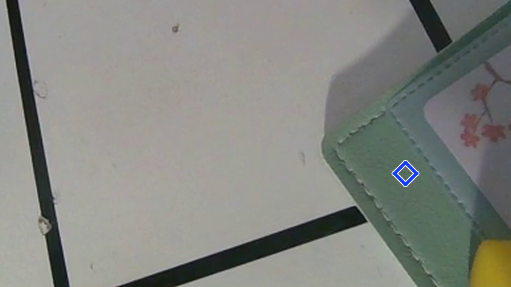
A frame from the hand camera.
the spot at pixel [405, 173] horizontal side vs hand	Right.
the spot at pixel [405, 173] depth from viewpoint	4 inches.
